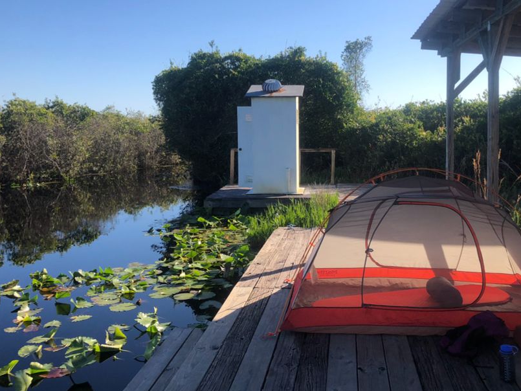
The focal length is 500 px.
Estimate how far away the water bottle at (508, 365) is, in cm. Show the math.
Edges: (509, 344), (506, 382)
Actual size ≈ 19.5 cm
Apparent size = √((509 − 506)² + (382 − 344)²) = 38 px
Distance from the camera = focal length × actual size / apparent size = 500 × 19.5 / 38 = 256.6 cm
